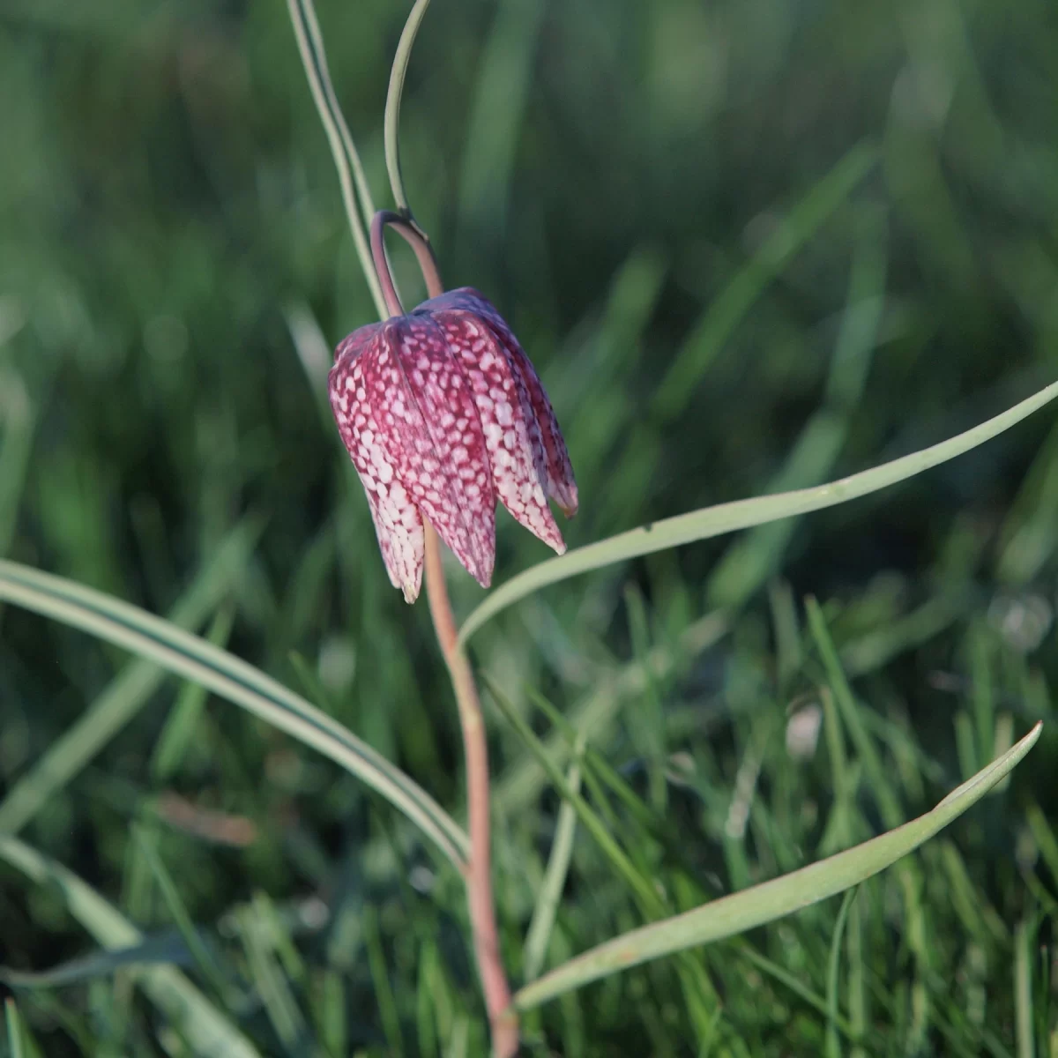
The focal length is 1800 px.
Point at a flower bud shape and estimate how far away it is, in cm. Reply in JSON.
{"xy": [450, 433], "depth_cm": 23.9}
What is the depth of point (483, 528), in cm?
24.2
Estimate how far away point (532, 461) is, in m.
0.243
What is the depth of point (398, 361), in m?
0.237
